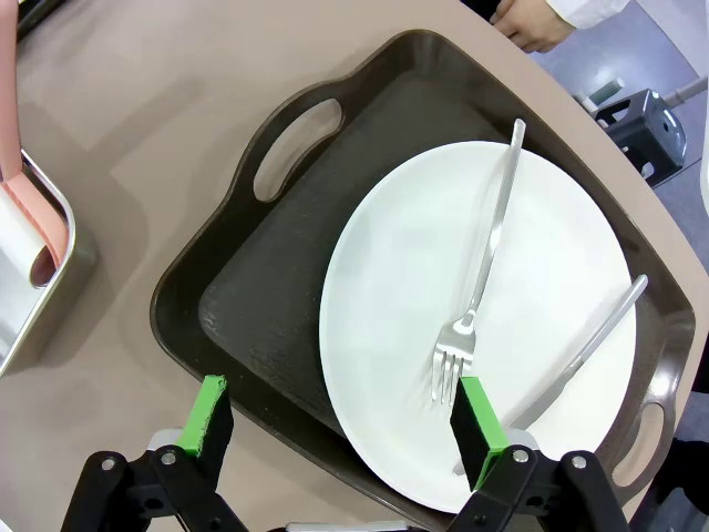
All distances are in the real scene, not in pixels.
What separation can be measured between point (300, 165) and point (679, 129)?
150.1cm

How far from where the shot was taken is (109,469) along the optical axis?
0.252ft

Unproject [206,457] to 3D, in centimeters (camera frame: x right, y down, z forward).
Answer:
(-4.1, 5.0, 9.6)

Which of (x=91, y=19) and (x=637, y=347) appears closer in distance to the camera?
(x=91, y=19)

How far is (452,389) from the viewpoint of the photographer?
24.5cm

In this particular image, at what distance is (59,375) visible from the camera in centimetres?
20.7

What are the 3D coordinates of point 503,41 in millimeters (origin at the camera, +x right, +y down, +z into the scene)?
(136, -213, 309)

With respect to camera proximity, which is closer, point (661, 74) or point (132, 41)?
point (132, 41)

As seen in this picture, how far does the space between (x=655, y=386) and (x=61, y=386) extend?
0.484 m

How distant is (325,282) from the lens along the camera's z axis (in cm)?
22.7

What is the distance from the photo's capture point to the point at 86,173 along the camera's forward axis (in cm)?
22.6

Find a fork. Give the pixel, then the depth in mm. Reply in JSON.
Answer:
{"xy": [482, 277], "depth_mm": 254}

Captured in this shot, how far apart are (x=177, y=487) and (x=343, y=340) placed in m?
0.156

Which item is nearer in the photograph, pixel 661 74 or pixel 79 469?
pixel 79 469

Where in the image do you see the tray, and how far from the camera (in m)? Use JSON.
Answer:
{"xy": [266, 277], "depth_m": 0.243}

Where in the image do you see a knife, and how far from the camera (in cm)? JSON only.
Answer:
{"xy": [599, 336], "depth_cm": 26.8}

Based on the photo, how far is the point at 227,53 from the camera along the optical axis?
0.842 feet

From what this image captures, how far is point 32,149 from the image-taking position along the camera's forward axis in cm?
21.8

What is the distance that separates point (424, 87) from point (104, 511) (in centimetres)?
31.3

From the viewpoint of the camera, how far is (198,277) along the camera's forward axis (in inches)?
8.82
